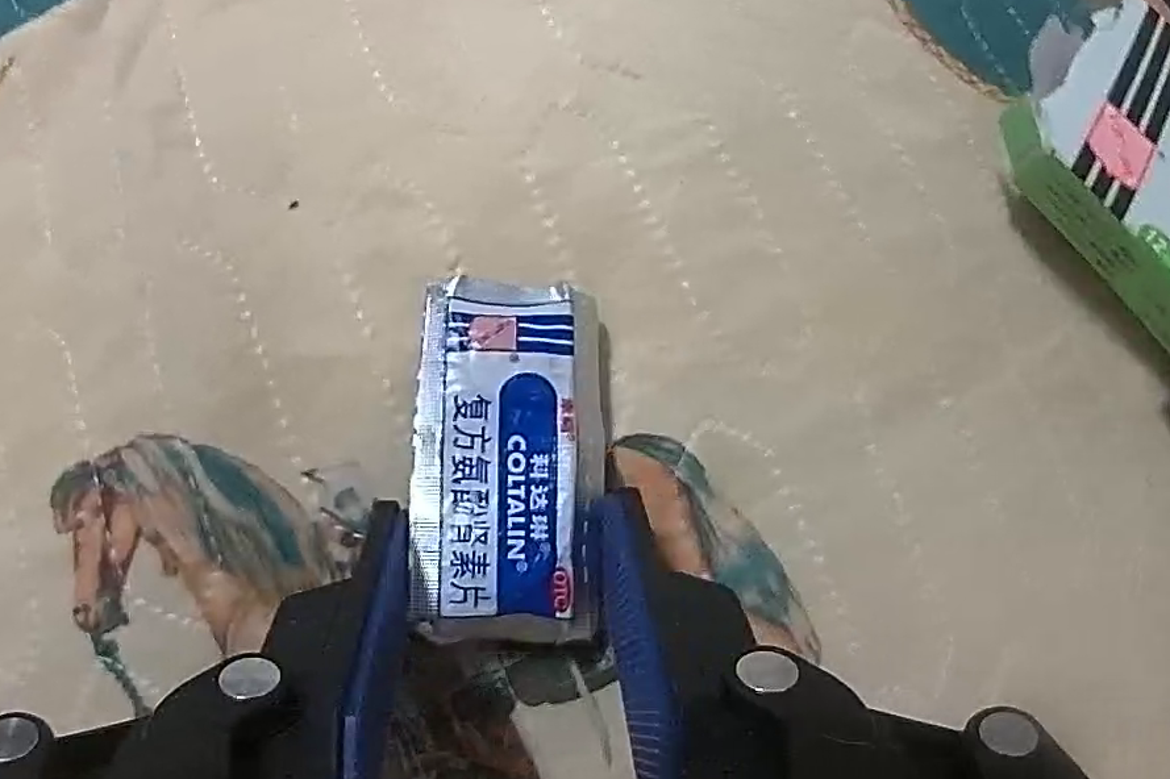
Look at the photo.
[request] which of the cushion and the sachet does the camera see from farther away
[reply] The cushion is further.
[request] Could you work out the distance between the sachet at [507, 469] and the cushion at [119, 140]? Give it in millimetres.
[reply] It's about 101 millimetres.
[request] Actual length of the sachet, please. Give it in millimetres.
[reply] I'd put the sachet at 53 millimetres.
